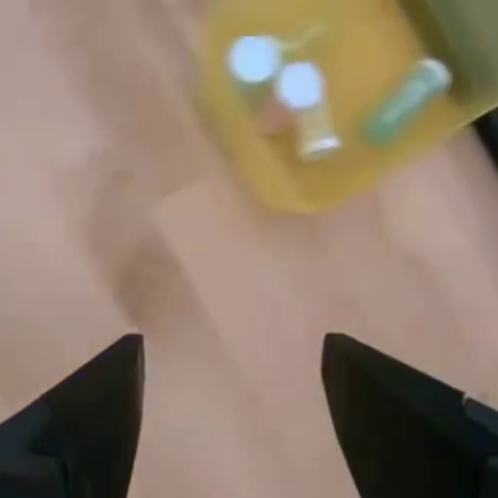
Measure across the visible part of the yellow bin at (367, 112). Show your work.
True size: about 18.3 cm
Opposite edges: (202, 106), (495, 106)
Apparent size = 495 - 202 = 293 px
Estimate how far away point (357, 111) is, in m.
0.35
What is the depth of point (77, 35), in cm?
31.4
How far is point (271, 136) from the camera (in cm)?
33.1
